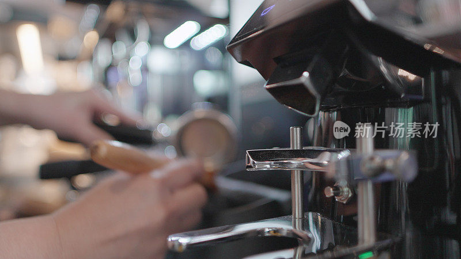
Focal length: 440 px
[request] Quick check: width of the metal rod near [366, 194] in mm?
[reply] 10 mm
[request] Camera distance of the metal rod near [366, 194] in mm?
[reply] 255 mm
